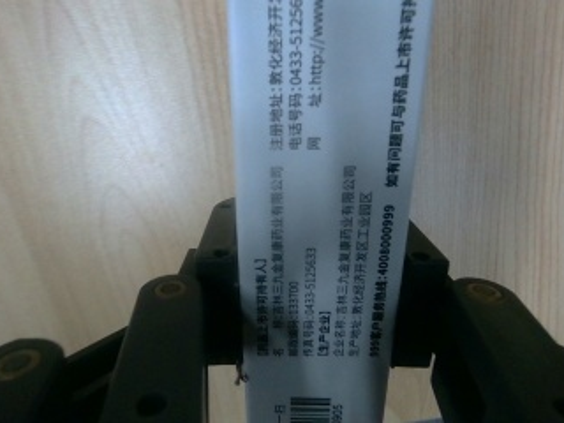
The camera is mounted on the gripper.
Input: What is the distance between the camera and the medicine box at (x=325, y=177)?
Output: 0.063 metres.
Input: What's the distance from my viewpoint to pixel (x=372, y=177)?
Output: 0.064 metres.
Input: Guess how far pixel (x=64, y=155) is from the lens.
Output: 0.157 metres.
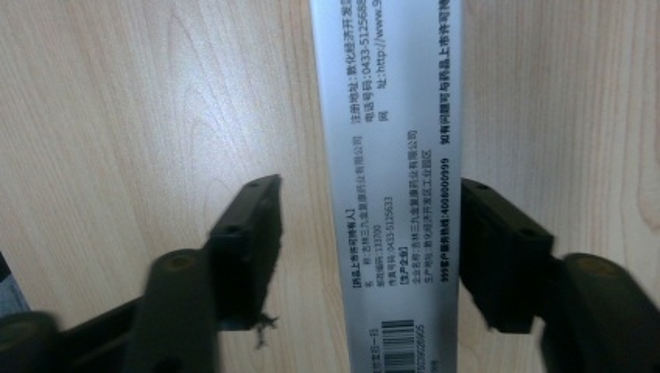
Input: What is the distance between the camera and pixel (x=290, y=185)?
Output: 0.172 metres.
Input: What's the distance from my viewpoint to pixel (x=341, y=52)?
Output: 0.067 metres.
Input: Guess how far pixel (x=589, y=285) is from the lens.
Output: 0.060 metres.
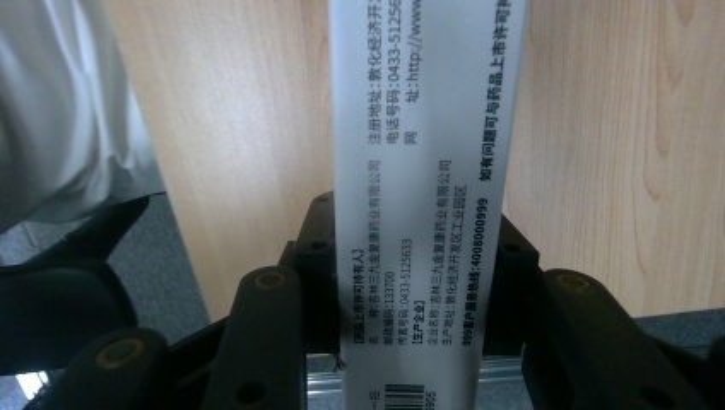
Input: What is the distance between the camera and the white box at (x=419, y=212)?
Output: 0.067 metres.
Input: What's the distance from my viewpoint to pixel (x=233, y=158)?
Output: 0.255 metres.
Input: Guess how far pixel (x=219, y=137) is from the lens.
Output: 0.249 metres.
